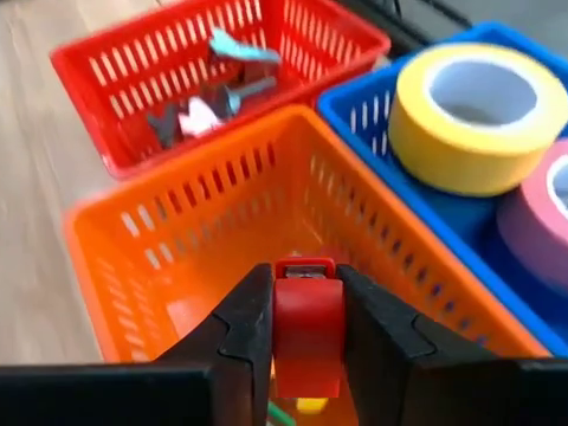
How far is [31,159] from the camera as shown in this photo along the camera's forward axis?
9.51 inches

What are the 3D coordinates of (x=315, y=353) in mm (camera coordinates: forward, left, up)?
(88, -7, -32)

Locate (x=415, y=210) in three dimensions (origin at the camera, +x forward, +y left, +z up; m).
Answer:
(0.140, -0.048, 0.001)

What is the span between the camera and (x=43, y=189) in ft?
0.746

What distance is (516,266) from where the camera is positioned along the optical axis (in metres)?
0.161

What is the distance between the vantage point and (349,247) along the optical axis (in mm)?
178

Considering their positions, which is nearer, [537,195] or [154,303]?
[537,195]

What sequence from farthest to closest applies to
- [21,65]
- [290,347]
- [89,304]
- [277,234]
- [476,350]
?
[21,65] → [277,234] → [89,304] → [290,347] → [476,350]

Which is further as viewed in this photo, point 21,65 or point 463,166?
point 21,65

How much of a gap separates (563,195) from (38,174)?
0.279 m

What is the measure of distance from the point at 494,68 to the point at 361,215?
77 millimetres

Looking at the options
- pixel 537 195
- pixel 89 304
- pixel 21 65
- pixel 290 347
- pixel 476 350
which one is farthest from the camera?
pixel 21 65

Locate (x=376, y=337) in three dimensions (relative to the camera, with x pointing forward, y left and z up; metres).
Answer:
(0.071, -0.017, -0.023)

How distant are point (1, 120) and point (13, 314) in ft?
0.511

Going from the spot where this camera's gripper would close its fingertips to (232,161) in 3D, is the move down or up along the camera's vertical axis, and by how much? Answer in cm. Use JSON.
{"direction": "up", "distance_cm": 4.2}

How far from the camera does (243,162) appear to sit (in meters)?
0.177

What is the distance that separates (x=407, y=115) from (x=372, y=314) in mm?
96

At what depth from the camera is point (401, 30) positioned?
273mm

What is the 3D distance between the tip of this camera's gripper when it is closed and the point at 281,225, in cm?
9.5

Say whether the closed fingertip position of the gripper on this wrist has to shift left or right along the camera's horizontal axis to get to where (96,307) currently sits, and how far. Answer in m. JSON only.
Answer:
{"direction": "left", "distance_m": 0.069}

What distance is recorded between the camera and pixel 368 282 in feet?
0.306

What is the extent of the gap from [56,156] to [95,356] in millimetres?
139

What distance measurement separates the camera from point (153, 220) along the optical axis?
16.7 cm

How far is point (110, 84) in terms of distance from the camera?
0.749 ft

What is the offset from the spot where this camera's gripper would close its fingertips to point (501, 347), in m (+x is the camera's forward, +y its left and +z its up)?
(0.012, -0.061, -0.024)

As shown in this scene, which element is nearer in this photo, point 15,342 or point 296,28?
point 15,342

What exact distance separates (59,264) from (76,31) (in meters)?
0.231
